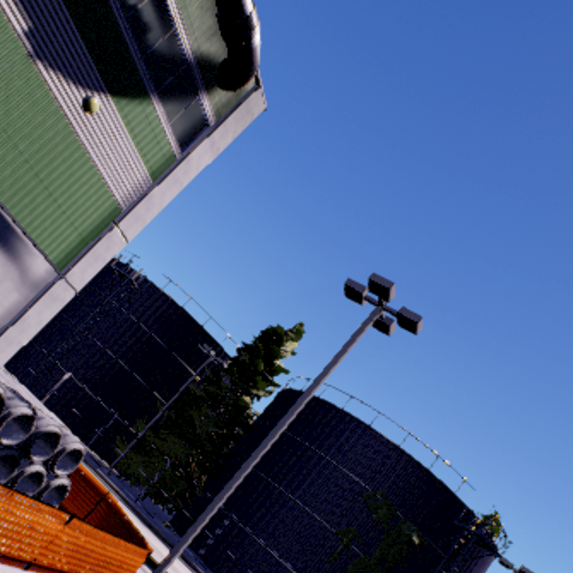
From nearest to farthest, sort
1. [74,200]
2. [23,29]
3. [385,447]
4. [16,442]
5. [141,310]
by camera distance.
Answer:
[16,442]
[23,29]
[74,200]
[385,447]
[141,310]

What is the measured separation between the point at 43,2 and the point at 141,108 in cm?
404

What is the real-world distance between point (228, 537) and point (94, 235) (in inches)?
794

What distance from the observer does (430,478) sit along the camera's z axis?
30.7 m

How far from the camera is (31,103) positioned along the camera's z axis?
48.7 feet

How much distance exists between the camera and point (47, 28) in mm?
14467

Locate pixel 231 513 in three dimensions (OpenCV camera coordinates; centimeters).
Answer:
(-303, 1258, 2835)

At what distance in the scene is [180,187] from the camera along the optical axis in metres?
20.1

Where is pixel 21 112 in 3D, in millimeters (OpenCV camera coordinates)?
(-6949, -4410, 14692)

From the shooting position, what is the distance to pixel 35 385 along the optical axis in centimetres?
3745

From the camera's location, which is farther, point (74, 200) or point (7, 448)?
point (74, 200)

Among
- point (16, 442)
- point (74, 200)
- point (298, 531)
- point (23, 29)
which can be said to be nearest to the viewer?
point (16, 442)

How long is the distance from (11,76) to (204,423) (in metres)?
24.6

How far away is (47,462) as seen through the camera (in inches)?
480

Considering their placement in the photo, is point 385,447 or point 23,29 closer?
point 23,29

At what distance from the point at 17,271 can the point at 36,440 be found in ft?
20.3

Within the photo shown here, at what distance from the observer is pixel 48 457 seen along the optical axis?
11.9m

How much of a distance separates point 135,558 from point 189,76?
1489 cm

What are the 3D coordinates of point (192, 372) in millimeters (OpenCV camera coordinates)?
(-7278, 6750, 40982)

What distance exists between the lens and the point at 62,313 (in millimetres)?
41770

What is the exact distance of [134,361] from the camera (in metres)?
39.3

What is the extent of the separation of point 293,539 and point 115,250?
1931 centimetres

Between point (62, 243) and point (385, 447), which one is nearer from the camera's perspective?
point (62, 243)
